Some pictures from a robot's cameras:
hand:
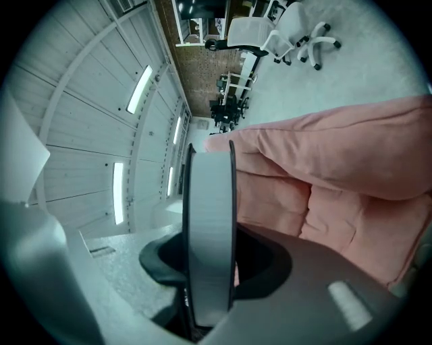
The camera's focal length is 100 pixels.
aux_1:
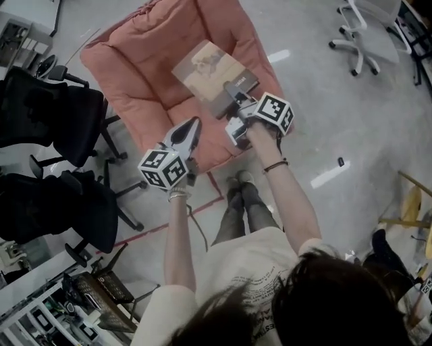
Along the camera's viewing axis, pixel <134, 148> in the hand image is 2.34 m out.
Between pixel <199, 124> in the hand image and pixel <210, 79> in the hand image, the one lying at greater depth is pixel <199, 124> in the hand image.
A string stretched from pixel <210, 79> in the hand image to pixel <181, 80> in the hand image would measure 1.27 m.
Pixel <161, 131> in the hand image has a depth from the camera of 3.72 m.
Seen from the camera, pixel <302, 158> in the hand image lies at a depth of 0.20 m.
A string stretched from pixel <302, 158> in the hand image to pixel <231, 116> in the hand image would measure 4.46 m.
